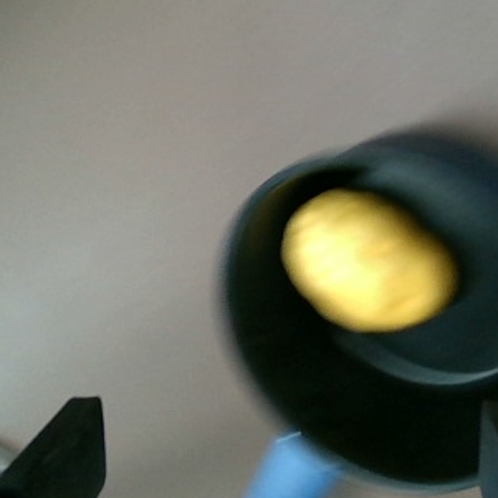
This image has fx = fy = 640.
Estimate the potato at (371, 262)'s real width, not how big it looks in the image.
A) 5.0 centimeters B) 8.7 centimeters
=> B) 8.7 centimeters
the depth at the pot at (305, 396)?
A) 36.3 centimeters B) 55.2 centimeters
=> A) 36.3 centimeters
